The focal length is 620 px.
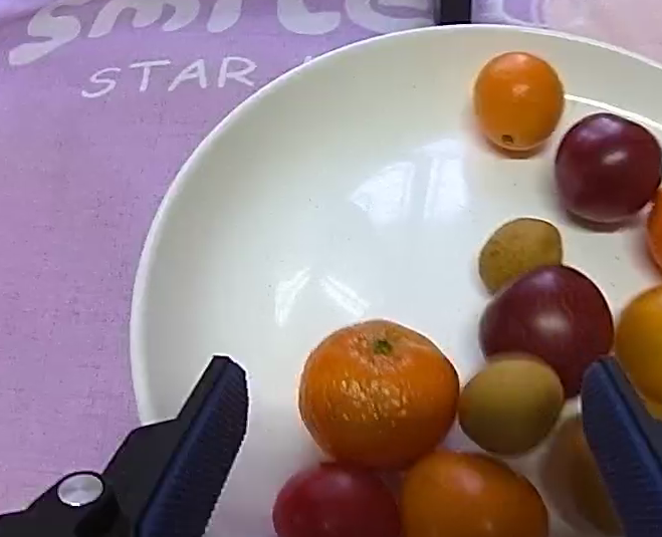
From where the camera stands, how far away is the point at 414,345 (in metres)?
0.163

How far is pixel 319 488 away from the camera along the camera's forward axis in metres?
0.143

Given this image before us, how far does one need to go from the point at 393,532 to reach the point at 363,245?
10.8 centimetres

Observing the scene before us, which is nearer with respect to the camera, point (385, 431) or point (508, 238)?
point (385, 431)

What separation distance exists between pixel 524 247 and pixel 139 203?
0.149 metres

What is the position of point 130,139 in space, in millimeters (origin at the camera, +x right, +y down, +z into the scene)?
(-89, -55, 257)

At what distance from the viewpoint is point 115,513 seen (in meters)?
0.079

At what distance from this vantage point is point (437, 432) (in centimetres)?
15.5

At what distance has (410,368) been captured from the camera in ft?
0.517

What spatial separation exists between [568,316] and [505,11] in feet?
0.700

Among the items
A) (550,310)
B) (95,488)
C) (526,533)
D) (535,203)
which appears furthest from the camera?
(535,203)

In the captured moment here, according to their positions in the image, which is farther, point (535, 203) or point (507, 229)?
point (535, 203)

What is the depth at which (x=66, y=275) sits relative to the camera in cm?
22.3

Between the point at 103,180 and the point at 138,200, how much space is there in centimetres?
2.2

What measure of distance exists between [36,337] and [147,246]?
0.212ft

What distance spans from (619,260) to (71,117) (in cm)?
24.6

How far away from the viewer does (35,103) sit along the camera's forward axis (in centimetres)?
27.6

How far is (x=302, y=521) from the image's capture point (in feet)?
0.457

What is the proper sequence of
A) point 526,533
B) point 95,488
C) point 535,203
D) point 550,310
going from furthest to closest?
point 535,203 → point 550,310 → point 526,533 → point 95,488

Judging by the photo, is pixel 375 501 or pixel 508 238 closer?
pixel 375 501

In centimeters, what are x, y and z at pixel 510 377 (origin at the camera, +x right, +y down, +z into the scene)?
(4.3, 2.7, 14.6)

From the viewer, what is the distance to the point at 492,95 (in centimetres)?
22.6

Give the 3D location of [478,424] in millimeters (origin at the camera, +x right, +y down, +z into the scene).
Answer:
(36, 39, 147)
